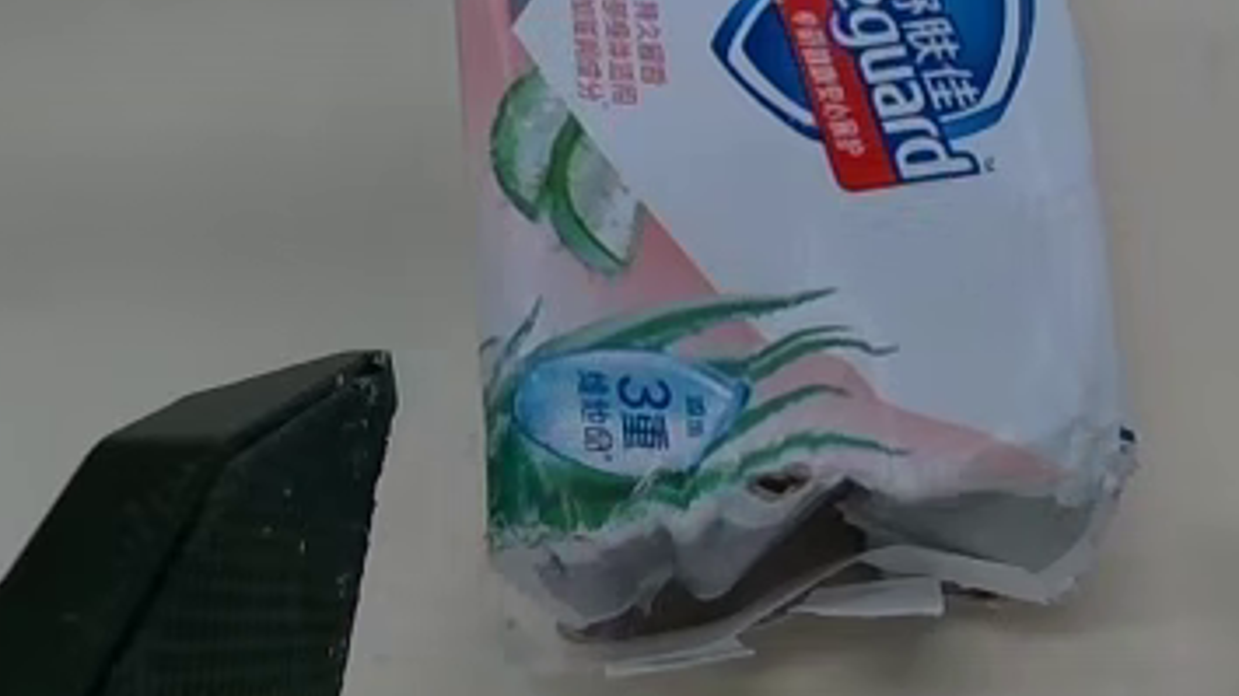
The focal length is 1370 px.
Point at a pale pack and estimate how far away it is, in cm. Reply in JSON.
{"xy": [803, 348], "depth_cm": 10.8}
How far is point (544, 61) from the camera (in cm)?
12.0
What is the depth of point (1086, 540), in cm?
11.1
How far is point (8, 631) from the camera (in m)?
0.06
